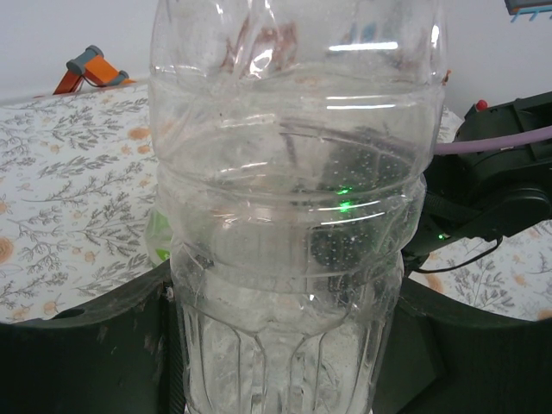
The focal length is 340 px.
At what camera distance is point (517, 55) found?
0.69m

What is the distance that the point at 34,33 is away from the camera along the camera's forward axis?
525mm

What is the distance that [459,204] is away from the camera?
24.2cm

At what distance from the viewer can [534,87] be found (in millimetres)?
681

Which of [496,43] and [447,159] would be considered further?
[496,43]

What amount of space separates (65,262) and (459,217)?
42.3cm

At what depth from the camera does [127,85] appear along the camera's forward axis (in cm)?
63.3

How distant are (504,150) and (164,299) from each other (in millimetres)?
231

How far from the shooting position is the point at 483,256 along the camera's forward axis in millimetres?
516

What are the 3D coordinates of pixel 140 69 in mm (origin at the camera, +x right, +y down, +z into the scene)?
(-258, -269, 653)

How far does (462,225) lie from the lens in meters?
0.24

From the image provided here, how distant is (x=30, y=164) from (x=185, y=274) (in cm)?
49.4

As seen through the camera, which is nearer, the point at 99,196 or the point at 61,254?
the point at 61,254

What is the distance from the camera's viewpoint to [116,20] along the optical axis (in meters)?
0.57

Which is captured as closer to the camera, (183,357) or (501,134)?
(183,357)

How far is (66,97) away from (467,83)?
0.85 meters

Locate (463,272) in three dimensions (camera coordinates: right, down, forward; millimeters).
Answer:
(285, 96, 500)
